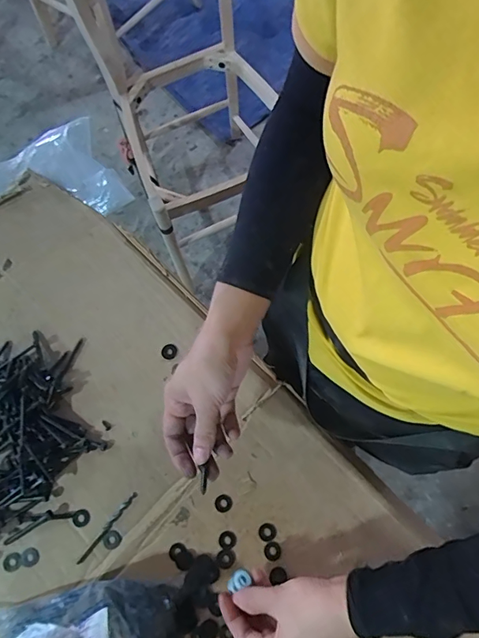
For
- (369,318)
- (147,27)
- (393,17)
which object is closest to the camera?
(393,17)

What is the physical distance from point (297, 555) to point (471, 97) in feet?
1.53

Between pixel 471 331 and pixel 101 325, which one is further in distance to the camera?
pixel 101 325

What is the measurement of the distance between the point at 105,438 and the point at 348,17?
487 millimetres

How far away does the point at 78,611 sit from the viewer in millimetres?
430

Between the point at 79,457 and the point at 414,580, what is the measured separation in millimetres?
378

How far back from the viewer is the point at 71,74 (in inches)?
73.14

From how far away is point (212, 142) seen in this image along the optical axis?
1.61 m

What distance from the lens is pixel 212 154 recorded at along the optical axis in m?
1.60

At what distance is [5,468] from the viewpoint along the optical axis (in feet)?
1.69

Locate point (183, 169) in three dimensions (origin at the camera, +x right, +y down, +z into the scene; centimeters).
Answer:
(-20.2, -54.2, 160.7)

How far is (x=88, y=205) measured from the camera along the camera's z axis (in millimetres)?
629

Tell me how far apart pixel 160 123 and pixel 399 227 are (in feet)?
5.64

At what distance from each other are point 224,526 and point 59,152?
0.53 m

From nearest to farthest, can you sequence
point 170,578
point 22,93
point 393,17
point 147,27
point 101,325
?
point 393,17
point 170,578
point 101,325
point 147,27
point 22,93

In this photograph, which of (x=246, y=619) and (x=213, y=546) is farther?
(x=213, y=546)

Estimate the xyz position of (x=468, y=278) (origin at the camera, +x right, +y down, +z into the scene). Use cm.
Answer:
(10.0, -1.8, 19.3)

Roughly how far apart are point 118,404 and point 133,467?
0.08 metres

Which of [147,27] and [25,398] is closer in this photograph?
[25,398]

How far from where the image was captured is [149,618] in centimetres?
44.1

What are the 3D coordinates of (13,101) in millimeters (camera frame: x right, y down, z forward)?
(-1013, -976, 1982)

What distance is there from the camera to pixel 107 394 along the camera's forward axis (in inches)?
21.65

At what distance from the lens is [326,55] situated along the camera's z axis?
0.936 feet
